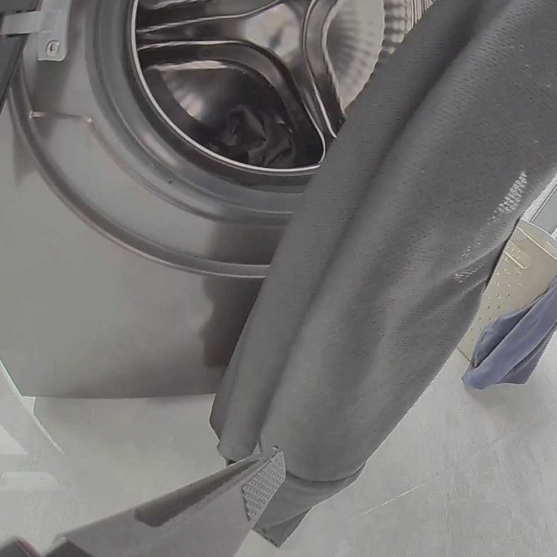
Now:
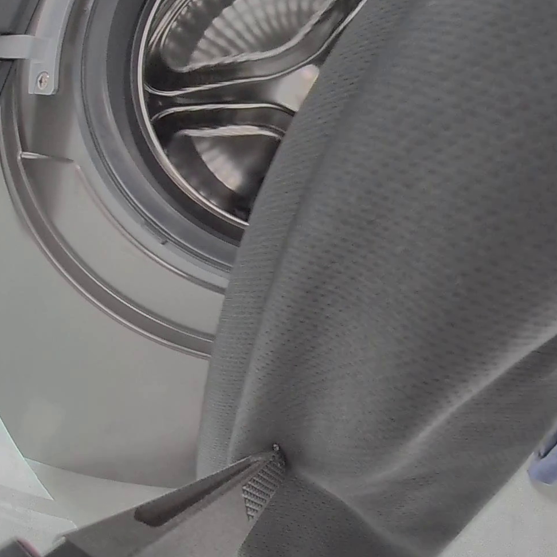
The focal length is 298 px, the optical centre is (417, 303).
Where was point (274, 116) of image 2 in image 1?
[240, 51]
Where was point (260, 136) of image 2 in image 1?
[224, 69]
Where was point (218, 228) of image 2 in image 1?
[205, 166]
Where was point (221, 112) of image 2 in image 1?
[188, 48]
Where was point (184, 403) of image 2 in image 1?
[178, 314]
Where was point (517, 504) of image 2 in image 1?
[452, 404]
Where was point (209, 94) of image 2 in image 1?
[177, 30]
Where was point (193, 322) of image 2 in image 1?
[188, 246]
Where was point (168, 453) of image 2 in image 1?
[161, 363]
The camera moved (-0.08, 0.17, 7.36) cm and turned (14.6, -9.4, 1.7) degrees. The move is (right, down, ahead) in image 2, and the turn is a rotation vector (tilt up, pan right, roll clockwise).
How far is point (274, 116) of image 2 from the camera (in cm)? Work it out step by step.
Match in image 1: (240, 51)
Lens distortion: too large to triangulate
Depth by eye ≈ 35.7 cm
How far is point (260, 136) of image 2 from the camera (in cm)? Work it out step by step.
Match in image 1: (224, 69)
Lens distortion: too large to triangulate
Depth by eye ≈ 36.7 cm
